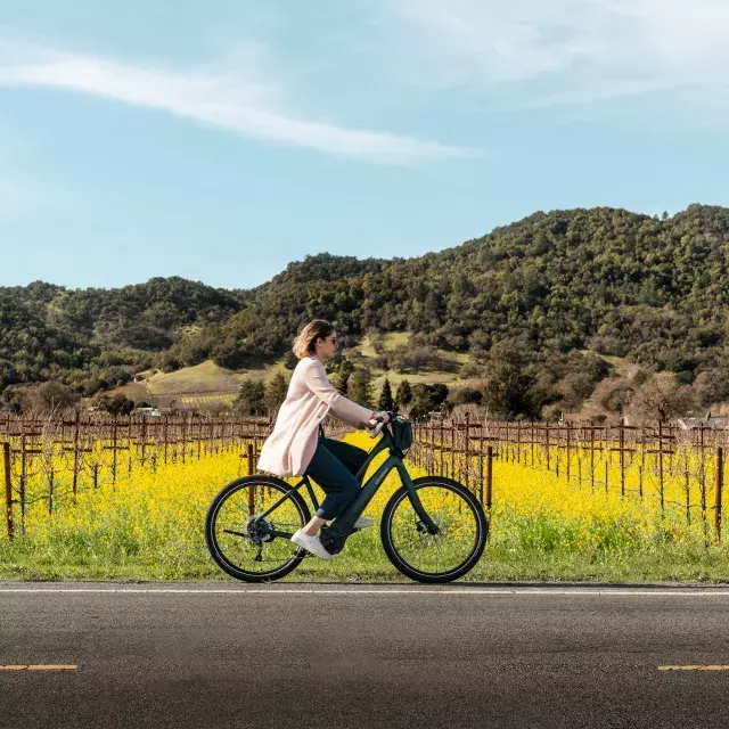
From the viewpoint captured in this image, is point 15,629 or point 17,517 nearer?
point 15,629

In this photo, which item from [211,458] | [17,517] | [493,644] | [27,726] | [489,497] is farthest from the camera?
[211,458]

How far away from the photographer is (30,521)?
15.4 m

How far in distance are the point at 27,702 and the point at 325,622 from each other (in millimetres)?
2578

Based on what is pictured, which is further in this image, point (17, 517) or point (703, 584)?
point (17, 517)

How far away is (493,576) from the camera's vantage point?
32.0 ft

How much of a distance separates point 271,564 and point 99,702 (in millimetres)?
3443

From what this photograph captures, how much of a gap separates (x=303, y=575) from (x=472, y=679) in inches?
171

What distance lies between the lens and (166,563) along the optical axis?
10.5 meters

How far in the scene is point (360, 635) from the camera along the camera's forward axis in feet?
21.9

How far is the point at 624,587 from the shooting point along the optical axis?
9.24 meters

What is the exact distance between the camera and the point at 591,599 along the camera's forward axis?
833 cm

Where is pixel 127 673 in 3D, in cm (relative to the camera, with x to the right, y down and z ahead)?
(-148, 193, 566)

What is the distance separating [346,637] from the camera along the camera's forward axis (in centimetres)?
661

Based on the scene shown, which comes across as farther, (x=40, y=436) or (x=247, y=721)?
(x=40, y=436)

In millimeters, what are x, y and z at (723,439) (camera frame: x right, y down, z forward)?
(14972, 3108, 37812)

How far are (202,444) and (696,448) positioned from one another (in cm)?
3502

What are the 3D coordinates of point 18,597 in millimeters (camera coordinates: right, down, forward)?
(-3169, 2135, 8320)

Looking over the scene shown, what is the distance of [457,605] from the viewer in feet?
25.7

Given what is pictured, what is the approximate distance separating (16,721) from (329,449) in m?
3.68

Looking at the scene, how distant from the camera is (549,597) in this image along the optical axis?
27.7ft

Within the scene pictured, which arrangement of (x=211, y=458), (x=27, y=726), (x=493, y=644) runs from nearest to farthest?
1. (x=27, y=726)
2. (x=493, y=644)
3. (x=211, y=458)

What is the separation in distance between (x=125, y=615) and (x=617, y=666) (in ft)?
12.8
